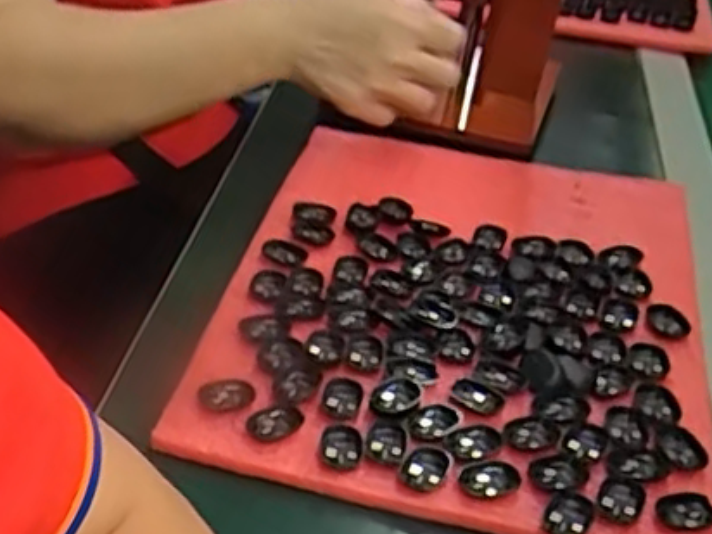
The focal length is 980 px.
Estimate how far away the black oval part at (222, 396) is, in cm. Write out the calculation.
Opposite edges: (197, 398), (254, 395)
Actual size ≈ 2.8 cm
Size in pixels = √((254 - 197)² + (398 - 395)²) = 57 px
Depth = focal length × actual size / size in pixels = 980 × 2.8 / 57 = 48.1 cm
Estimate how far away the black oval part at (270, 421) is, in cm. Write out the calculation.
Opposite edges: (248, 435), (301, 412)
Actual size ≈ 2.8 cm
Size in pixels = √((301 - 248)² + (435 - 412)²) = 58 px
Depth = focal length × actual size / size in pixels = 980 × 2.8 / 58 = 47.3 cm
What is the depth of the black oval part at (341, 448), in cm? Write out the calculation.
Opposite edges: (341, 424), (341, 471)
Actual size ≈ 2.2 cm
Size in pixels = 471 - 424 = 47 px
Depth = focal length × actual size / size in pixels = 980 × 2.2 / 47 = 45.9 cm
